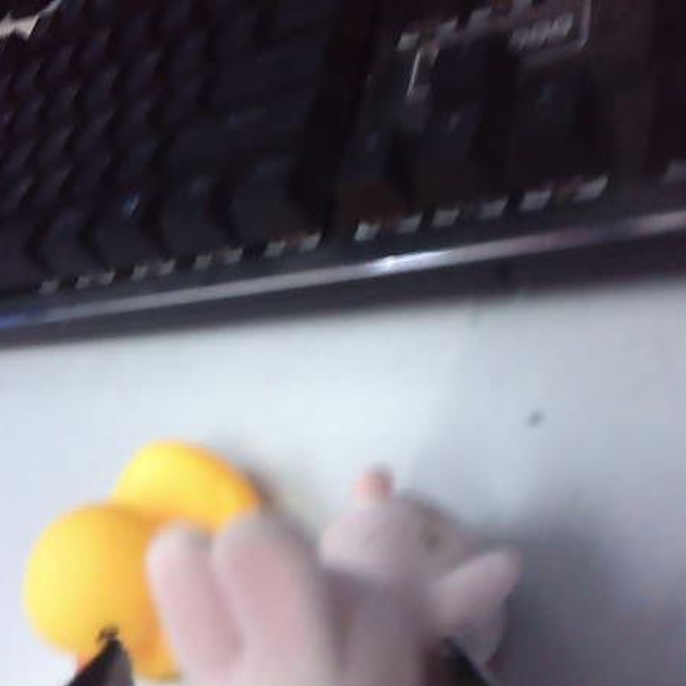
the yellow duck located at (x=100, y=584) horizontal offset from tool tip: 4 centimetres left
the keyboard located at (x=232, y=173) left-right offset from the jaws: 2 centimetres left
fingertip centering move for the different-coloured doll located at (x=343, y=615): 1 centimetre right, 1 centimetre up
approach-axis distance from the jaw tips to the keyboard located at (x=232, y=173): 11 centimetres
